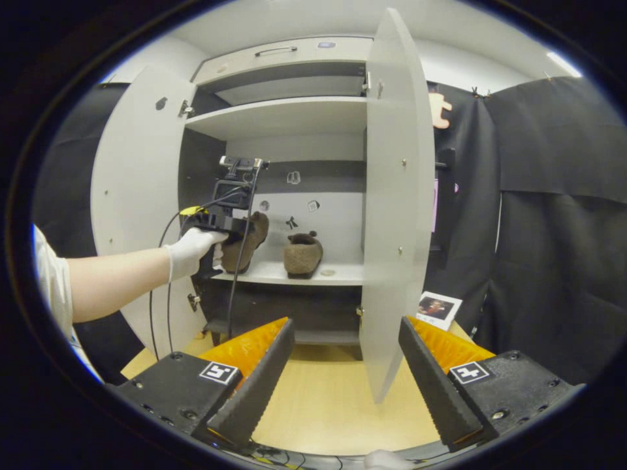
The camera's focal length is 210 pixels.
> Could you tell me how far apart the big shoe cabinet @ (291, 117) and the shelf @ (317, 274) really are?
Around 46.5 centimeters
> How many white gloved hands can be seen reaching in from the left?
One
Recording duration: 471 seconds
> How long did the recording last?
471 seconds
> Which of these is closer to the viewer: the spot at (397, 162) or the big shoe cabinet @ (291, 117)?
The spot at (397, 162)
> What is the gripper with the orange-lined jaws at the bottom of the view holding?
Nothing
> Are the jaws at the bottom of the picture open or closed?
The gripper is open, with a wide gap between its jaws.
